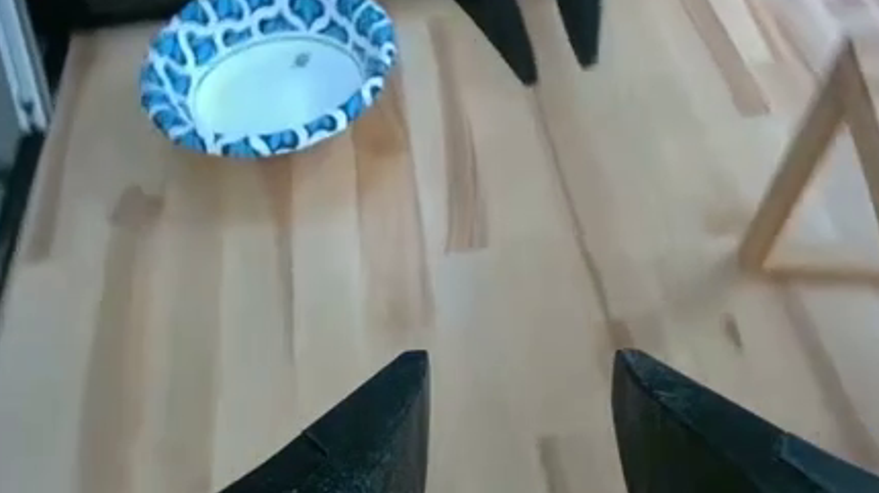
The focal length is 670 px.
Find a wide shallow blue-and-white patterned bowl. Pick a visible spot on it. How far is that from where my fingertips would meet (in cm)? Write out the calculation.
Where the fingertips would meet: at (545, 391), depth ≈ 10.9 cm
Wide shallow blue-and-white patterned bowl: at (268, 60), depth ≈ 55.7 cm
Forward = object depth - fingertip depth = 55.7 - 10.9 = 44.8 cm
Right of the fingertips ≈ -18.8 cm
Down from the fingertips ≈ -20.0 cm
Total distance = √(forward² + right² + down²) = √(44.8² + (-18.8)² + (-20.0)²) = 52.5 cm
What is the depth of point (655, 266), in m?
0.429
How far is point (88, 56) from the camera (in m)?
0.571
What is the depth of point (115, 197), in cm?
48.1
